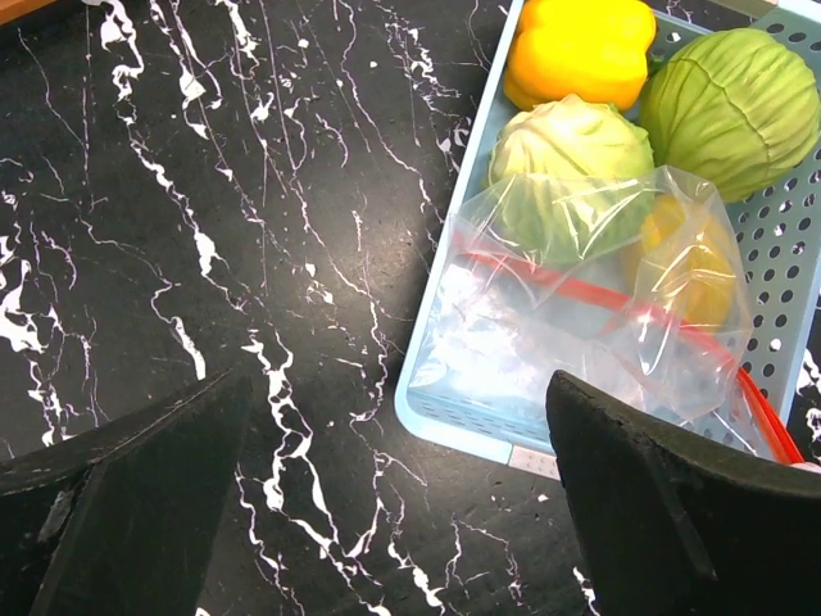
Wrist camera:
1. Should the hand be moved left or right to match up with the yellow pepper located at 583,48?
right
2. Along the approach vector, what's the offset from the TCP to the light blue tray located at 776,225? (Unit: cm) Number only.
15.9
3. how much left or right till im lined up with the light blue tray located at 776,225
(Unit: cm) Number only. Use signs: + is left.
-23.3
4. How far back from the lens is the yellow pepper located at 583,48? (Unit: cm) Number only.
28.7
